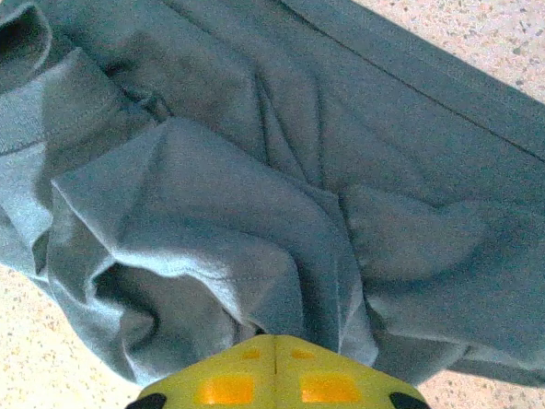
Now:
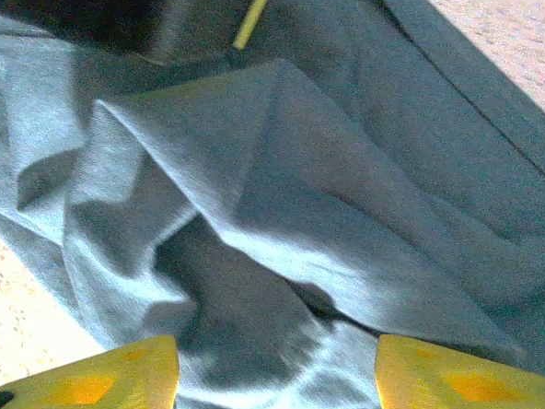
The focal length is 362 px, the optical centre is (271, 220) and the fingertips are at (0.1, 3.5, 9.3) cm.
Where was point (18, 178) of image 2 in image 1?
[32, 250]
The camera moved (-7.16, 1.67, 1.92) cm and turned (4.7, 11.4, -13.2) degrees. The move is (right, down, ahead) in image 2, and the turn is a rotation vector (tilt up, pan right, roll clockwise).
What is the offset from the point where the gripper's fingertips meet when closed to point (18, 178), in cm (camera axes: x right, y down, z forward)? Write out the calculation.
Same point in image 1: (32, 250)
Lens distortion: small
Corrected for the turn = (32, 250) rotated by (-4.7, -11.4, 13.2) degrees = (-94, 213)
Disparity in x = -94 − 18 = -112 px
Pixels from centre = -94 − 271 = -365 px
Depth = (focal length × move right − pixels from centre × move ahead) / disparity = (362 × (-7.16) − (-365) × 1.92) / (-112) = (-2591.92 − (-700.8)) / (-112) = -1891.12 / (-112) = 16.9 cm
Right of the camera ≈ -12.0 cm
Down from the camera ≈ -2.0 cm
Offset = (right, down, depth) − fingertips = (-12.0, -2.0, 16.9) − (0.1, 3.5, 9.3) = (-12.1, -5.5, 7.6) cm
Between the fingers? no
